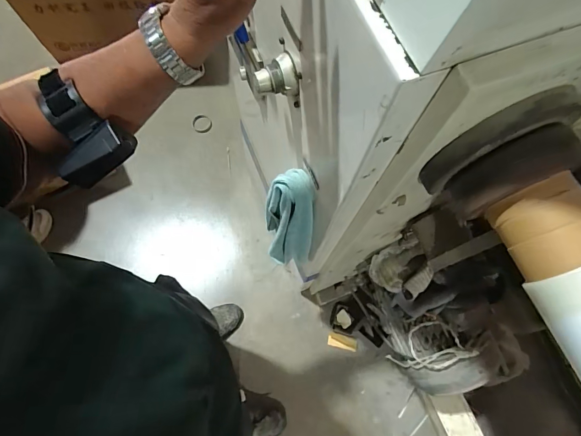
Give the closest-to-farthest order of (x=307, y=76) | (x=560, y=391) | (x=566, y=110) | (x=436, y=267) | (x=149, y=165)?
(x=566, y=110) < (x=307, y=76) < (x=436, y=267) < (x=560, y=391) < (x=149, y=165)

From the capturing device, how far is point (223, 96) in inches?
63.70

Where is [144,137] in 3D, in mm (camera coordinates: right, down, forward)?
(-620, -341, 1539)

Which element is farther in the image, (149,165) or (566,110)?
(149,165)

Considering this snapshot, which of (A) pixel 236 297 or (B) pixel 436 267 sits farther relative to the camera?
(A) pixel 236 297

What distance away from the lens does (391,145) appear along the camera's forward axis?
35.7cm

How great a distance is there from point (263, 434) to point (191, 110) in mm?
1295

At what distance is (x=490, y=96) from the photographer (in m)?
0.273

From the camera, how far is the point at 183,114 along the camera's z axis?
1.590 metres

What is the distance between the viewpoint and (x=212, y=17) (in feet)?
0.971

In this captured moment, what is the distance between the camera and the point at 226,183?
151.1cm

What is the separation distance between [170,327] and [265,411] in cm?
99.0

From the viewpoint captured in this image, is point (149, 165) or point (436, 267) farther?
point (149, 165)

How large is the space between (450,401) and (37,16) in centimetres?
198.7

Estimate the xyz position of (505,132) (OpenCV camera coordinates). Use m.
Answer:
(0.183, -0.073, 0.309)

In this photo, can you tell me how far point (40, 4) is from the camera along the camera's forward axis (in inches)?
52.49

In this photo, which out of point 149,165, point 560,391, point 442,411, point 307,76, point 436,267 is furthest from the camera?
point 149,165

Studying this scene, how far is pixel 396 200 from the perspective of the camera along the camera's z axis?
464 millimetres

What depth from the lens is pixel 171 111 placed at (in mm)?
1588

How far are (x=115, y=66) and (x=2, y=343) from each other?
9.43 inches

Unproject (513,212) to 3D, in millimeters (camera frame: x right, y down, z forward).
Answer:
(206, -5, 334)

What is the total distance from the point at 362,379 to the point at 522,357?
502mm

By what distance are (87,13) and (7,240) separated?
1472 millimetres
